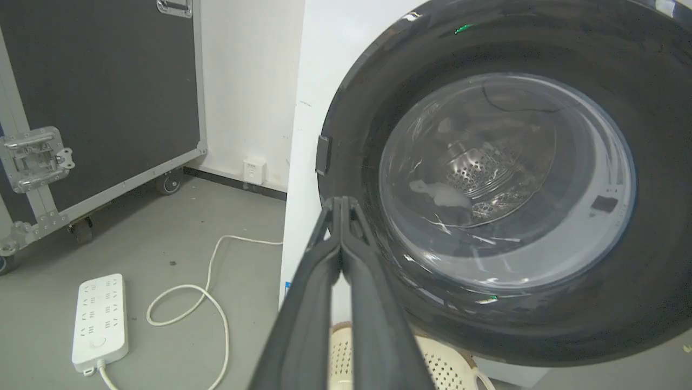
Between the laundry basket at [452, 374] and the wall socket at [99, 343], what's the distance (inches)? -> 28.7 in
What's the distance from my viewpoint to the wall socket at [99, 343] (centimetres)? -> 52.5 cm
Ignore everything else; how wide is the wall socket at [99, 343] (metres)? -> 0.106 m
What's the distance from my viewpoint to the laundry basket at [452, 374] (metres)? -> 0.511 m
